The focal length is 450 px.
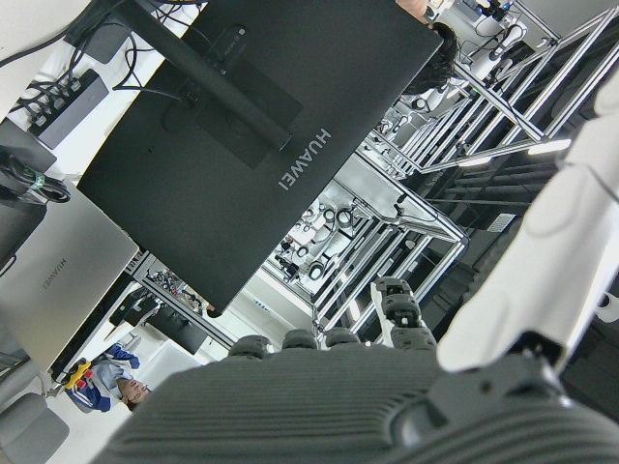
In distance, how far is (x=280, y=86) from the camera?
2.166 feet

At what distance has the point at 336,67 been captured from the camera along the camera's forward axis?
0.657 meters

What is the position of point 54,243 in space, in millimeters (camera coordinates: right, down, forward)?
(-456, 14, 798)

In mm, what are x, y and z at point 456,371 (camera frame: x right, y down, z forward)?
(26, 24, 80)

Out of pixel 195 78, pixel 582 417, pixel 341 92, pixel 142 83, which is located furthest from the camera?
pixel 142 83

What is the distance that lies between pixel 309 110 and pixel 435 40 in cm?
21.1

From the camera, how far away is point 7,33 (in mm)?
418

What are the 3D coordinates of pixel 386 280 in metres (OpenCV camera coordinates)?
(0.037, 0.023, 0.222)

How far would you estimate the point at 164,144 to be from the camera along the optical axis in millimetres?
677

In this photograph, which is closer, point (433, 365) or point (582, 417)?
point (582, 417)

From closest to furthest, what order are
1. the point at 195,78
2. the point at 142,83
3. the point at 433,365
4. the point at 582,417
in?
the point at 582,417 → the point at 433,365 → the point at 195,78 → the point at 142,83

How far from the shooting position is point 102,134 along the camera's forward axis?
2.638ft

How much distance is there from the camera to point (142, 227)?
693 millimetres

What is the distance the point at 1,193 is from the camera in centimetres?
62.6

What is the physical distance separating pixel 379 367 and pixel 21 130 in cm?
65.9

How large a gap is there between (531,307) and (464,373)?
0.016m

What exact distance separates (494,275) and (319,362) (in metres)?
0.042

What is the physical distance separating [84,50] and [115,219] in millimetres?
245

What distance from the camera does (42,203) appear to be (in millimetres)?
726

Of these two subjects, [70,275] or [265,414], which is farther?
[70,275]

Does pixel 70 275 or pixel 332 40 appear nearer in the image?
pixel 332 40

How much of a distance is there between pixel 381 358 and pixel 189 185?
2.029 ft

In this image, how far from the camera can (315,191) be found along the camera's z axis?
25.94 inches
